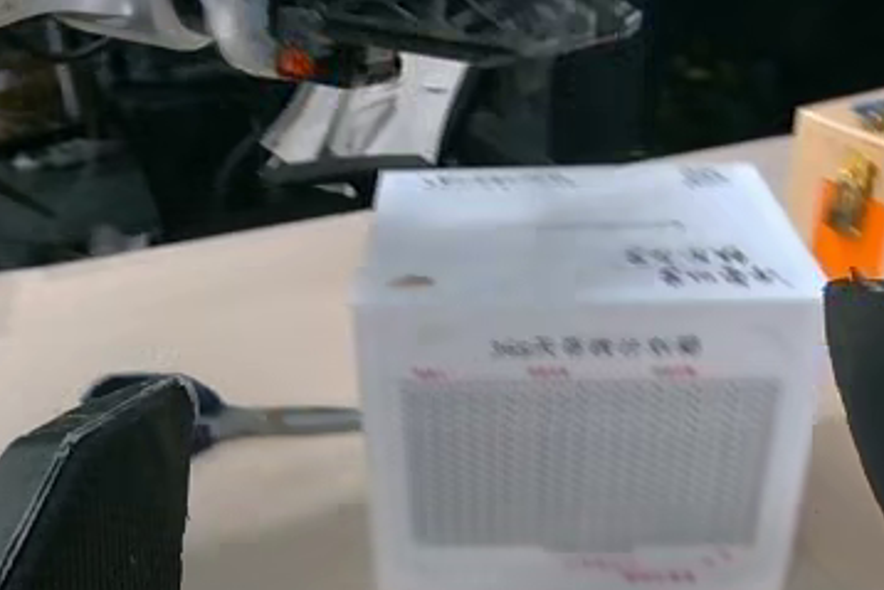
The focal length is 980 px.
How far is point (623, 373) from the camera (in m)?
0.337
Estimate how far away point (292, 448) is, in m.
0.482
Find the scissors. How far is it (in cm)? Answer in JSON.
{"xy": [223, 423], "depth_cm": 49.0}
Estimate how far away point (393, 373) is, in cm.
35.1
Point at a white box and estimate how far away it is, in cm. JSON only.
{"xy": [591, 341], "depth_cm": 33.4}
